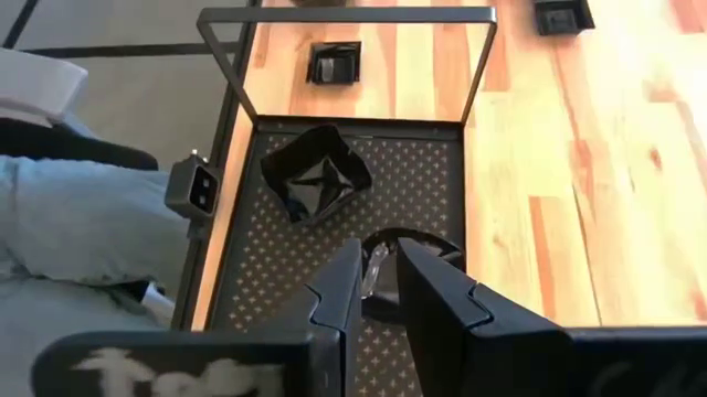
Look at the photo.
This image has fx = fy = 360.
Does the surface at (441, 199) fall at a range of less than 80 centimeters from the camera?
yes
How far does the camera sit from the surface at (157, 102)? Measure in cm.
153 centimeters
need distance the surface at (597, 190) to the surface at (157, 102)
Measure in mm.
1643 millimeters
